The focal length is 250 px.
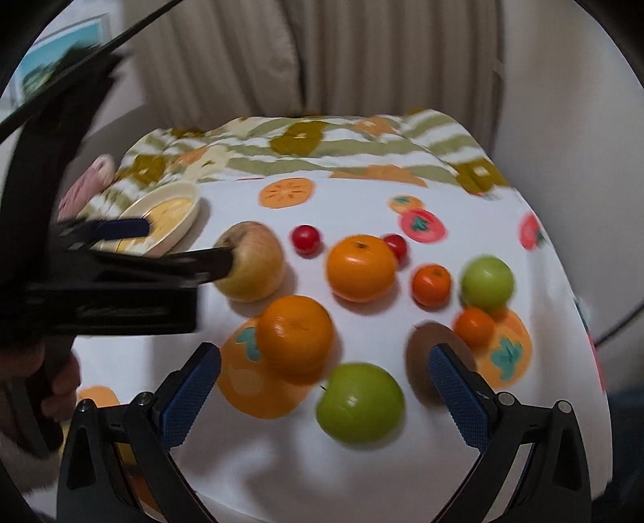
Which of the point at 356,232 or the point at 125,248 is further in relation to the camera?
the point at 125,248

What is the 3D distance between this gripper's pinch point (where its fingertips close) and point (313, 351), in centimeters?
3.4

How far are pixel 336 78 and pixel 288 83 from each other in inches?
10.04

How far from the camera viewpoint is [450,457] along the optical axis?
12.4 centimetres

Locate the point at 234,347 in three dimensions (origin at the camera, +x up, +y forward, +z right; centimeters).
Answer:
(-6.4, 20.1, -7.7)

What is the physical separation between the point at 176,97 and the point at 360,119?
1203 mm

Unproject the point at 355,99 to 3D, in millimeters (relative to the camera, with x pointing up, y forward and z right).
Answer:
(932, 1056, 175)

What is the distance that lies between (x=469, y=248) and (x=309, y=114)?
121.3cm

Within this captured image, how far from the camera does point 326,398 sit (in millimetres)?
130

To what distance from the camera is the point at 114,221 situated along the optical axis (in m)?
0.134

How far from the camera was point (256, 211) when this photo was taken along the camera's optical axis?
0.326 metres

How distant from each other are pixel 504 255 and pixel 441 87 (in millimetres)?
1215

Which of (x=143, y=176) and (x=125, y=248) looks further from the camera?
(x=143, y=176)

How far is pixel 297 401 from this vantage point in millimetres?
169

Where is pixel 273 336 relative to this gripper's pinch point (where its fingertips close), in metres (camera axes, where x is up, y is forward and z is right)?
(-0.005, 0.032, -0.034)

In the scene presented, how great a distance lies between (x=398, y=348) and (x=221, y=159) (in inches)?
38.89

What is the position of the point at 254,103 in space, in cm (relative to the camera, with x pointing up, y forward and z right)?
(99.0, 112.9, -38.7)

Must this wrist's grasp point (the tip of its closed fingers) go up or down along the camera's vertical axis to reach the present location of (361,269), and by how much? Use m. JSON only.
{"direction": "up", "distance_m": 0.041}

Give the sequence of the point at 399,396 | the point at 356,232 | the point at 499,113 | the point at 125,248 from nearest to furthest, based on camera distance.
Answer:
the point at 399,396 → the point at 356,232 → the point at 125,248 → the point at 499,113

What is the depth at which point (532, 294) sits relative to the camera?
189 millimetres

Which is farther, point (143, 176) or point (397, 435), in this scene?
point (143, 176)

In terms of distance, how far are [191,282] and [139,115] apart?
1.769 metres

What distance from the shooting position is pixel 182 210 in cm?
34.6

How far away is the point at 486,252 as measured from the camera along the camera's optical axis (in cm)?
24.1

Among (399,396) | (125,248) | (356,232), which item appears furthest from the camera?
(125,248)

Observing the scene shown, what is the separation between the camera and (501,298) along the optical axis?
0.165 meters

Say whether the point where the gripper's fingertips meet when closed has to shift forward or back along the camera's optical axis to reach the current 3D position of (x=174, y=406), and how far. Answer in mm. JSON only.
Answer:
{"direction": "back", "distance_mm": 64}
